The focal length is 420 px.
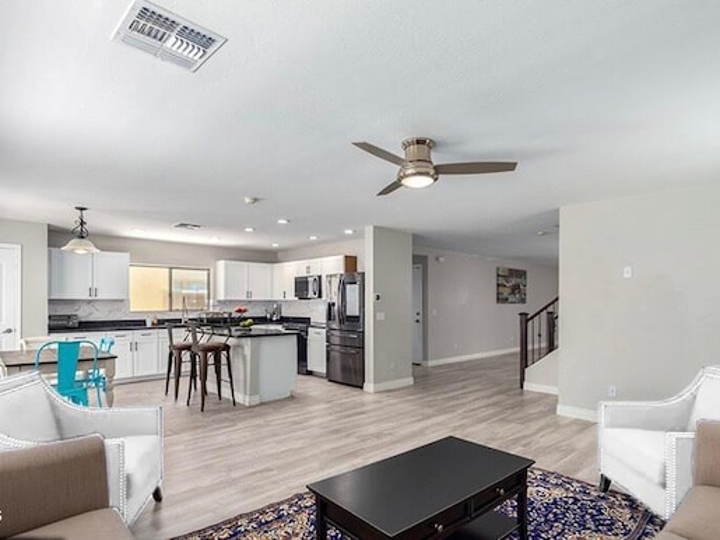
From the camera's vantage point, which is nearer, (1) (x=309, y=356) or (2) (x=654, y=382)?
(2) (x=654, y=382)

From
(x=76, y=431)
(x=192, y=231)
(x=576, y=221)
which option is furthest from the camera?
(x=192, y=231)

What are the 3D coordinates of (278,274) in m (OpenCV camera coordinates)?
(-1.74, 0.11, 9.09)

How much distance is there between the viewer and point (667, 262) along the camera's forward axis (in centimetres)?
443

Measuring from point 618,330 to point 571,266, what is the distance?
2.86 ft

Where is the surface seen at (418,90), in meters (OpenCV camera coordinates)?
(0.31, -0.96, 2.28)

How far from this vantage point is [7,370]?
3.80 meters

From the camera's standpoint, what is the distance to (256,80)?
218 centimetres

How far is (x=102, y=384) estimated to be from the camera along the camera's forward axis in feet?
14.5

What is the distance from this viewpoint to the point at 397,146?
121 inches

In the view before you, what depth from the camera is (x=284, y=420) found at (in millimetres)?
4809

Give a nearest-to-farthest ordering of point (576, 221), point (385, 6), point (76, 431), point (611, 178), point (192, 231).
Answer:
point (385, 6) → point (76, 431) → point (611, 178) → point (576, 221) → point (192, 231)

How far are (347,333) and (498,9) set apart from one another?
565cm

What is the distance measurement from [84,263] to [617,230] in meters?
7.72

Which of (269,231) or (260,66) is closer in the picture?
(260,66)

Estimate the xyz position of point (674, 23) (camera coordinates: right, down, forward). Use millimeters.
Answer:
(1283, -1007, 1746)

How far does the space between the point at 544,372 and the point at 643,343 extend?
6.82 feet

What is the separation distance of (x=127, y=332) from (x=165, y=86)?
5933 millimetres

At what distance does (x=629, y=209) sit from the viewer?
4663 millimetres

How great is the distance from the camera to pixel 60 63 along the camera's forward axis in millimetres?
2002

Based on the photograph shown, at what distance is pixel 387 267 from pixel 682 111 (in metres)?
4.52

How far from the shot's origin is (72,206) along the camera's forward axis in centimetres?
504

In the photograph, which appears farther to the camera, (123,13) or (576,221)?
(576,221)
